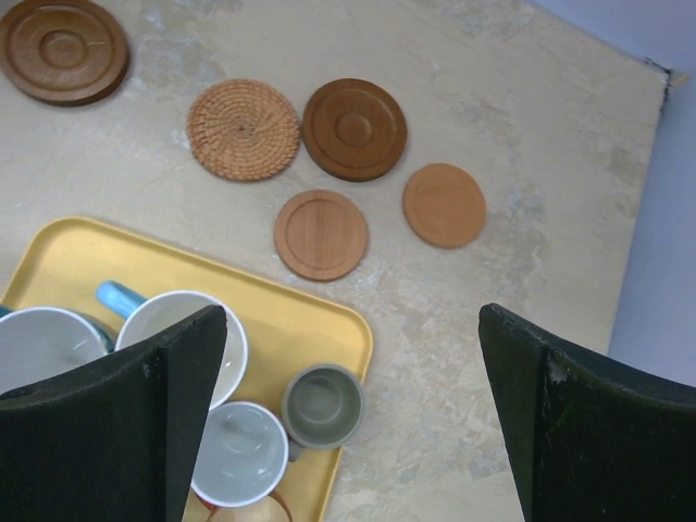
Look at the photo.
open gripper how much for the brown wooden coaster located at x=353, y=124?
1: 25 millimetres 2: 108 millimetres 3: 66 millimetres 4: 41 millimetres
=> 2: 108 millimetres
Not the length, the width: how wide is the woven coaster located at x=243, y=125?
1: 38 millimetres 2: 106 millimetres 3: 63 millimetres 4: 177 millimetres
=> 2: 106 millimetres
I want to know how far the brown wooden coaster located at x=353, y=124 is from the camera.
1: 440 millimetres 2: 222 millimetres
=> 1: 440 millimetres
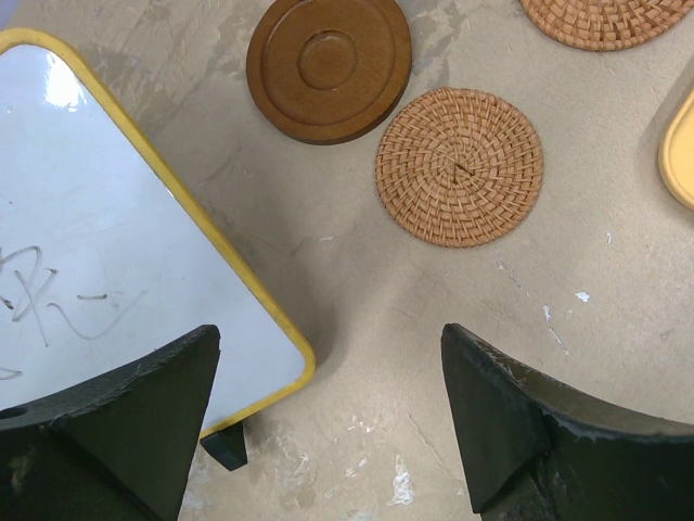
I want to know how far the dark turned-wood coaster located at x=329, y=62 is from the camera.
1: 149 millimetres 2: 275 millimetres
=> 2: 275 millimetres
